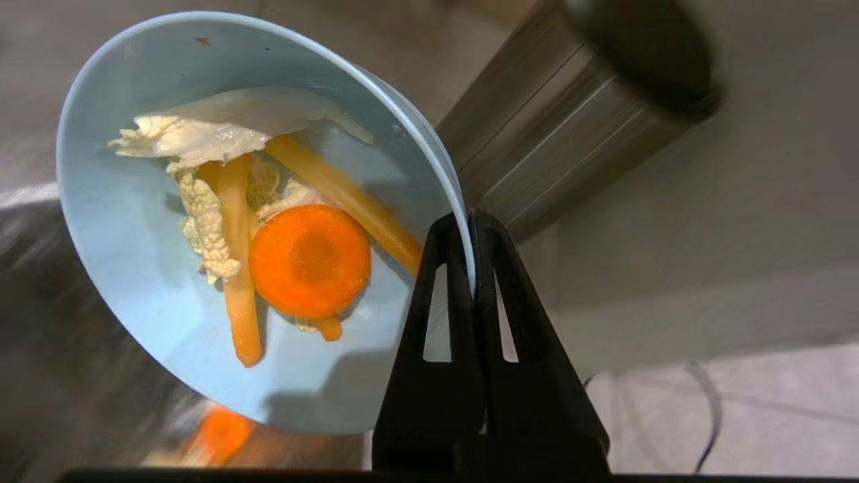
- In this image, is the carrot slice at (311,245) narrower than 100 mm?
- Yes.
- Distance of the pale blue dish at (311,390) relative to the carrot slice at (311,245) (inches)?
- Approximately 2.2 in.
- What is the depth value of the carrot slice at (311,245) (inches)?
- I'd estimate 6.4 in.
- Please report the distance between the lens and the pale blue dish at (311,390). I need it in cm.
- Roughly 17.0 cm.
